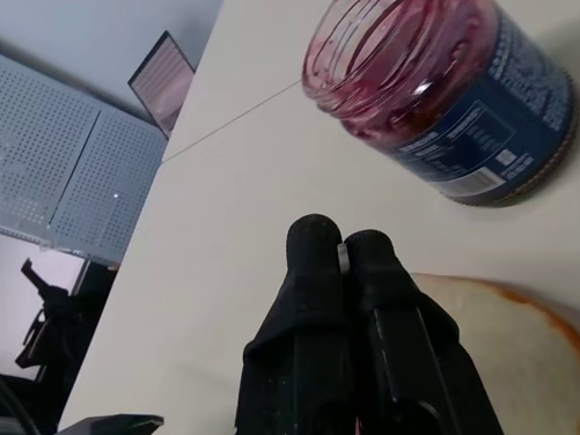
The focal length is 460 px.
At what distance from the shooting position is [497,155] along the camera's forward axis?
143 millimetres

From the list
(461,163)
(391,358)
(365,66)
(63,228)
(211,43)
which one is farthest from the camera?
(63,228)

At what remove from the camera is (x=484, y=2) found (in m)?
0.129

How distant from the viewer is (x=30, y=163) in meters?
1.382

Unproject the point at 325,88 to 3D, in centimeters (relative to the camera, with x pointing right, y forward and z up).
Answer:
(1.1, 14.0, 4.0)

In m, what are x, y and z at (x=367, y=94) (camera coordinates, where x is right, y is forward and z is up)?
(0.022, 0.129, 0.035)

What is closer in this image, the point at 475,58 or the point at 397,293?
the point at 397,293

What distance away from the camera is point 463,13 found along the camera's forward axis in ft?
0.409

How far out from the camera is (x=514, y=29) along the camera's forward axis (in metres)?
0.136

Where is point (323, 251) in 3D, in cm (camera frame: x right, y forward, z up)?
(0.6, 8.7, -0.7)

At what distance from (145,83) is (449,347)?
120.6 cm

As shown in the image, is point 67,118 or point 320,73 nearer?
point 320,73

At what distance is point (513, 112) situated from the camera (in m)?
0.135

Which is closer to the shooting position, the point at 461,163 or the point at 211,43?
the point at 461,163

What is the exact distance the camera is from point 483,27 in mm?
126

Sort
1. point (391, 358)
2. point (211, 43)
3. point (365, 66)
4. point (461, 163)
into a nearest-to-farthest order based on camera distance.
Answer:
1. point (391, 358)
2. point (365, 66)
3. point (461, 163)
4. point (211, 43)

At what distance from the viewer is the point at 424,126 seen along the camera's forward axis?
134mm

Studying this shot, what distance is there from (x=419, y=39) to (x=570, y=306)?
0.291ft

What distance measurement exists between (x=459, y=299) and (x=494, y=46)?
7.8 centimetres

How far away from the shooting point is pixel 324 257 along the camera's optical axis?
0.084 metres

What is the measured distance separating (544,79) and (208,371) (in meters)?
0.262

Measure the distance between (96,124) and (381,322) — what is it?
5.197 feet

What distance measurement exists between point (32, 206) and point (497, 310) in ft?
4.965
